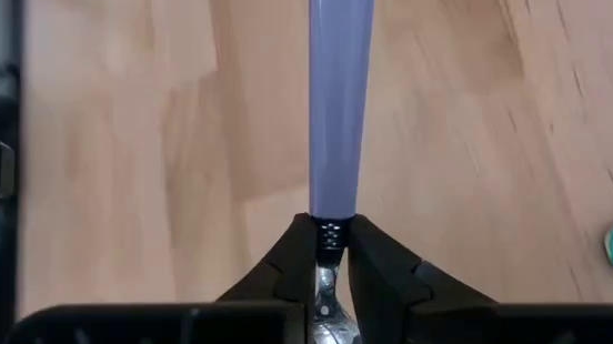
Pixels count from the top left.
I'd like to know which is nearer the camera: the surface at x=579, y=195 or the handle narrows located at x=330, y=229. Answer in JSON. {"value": "handle narrows located at x=330, y=229"}
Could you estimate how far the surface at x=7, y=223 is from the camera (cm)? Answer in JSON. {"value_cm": 26.9}
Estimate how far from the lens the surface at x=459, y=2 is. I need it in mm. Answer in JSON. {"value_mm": 150}
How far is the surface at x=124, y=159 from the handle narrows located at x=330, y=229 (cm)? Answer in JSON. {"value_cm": 17.6}
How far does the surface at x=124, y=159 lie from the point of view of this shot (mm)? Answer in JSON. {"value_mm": 227}
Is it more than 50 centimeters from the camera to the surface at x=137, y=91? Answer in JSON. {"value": false}
